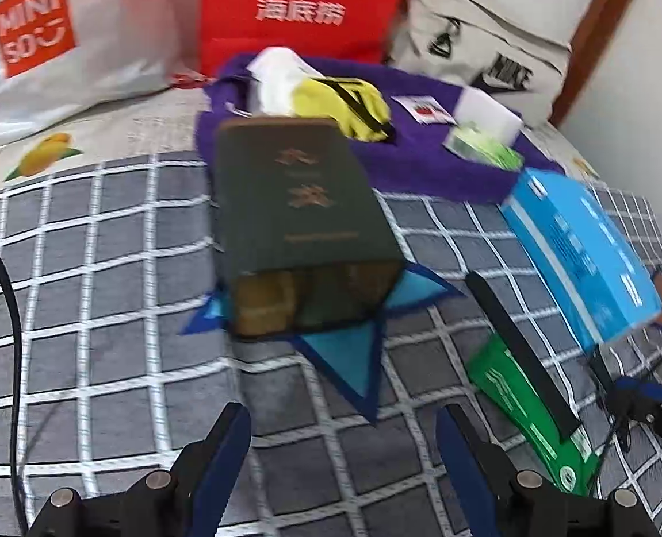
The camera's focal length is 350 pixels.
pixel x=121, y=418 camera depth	13.6 centimetres
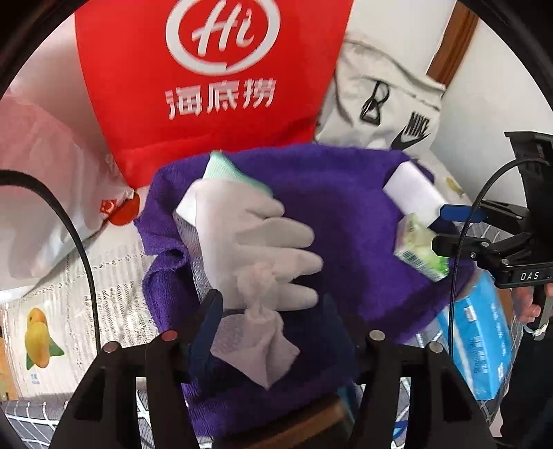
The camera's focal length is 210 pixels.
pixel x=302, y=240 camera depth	16.1 centimetres
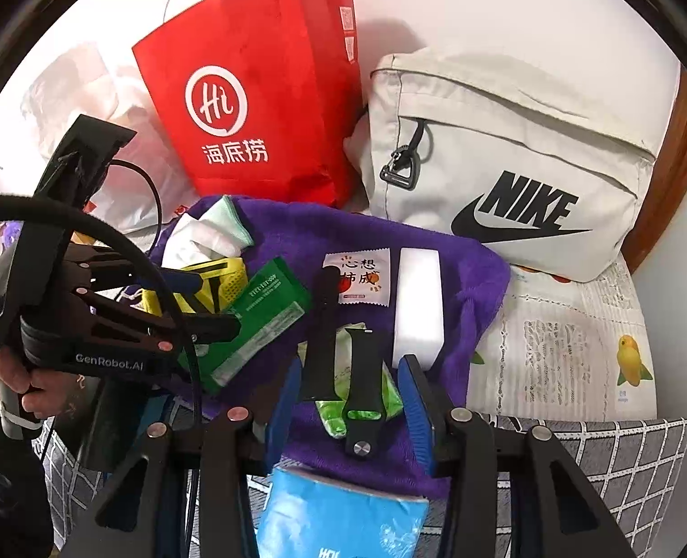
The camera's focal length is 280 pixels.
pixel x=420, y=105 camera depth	19.6 centimetres
